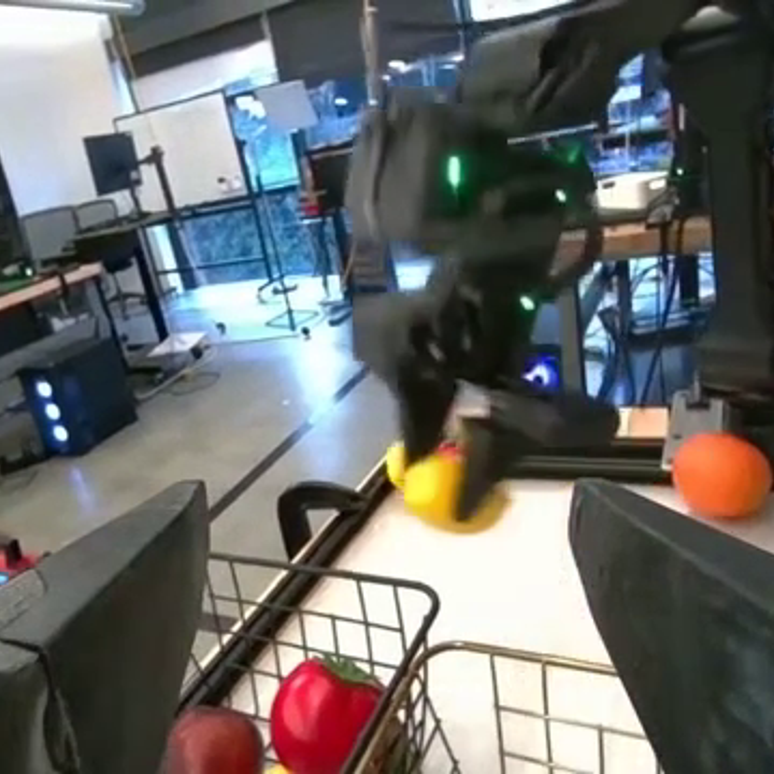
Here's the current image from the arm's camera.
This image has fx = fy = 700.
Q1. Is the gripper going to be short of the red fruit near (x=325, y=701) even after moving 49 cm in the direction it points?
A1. no

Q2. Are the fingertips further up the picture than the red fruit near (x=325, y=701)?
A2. yes

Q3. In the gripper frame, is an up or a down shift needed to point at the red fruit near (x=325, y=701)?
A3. down

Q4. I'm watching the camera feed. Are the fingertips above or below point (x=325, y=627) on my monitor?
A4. above

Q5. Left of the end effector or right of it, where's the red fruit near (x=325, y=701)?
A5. left

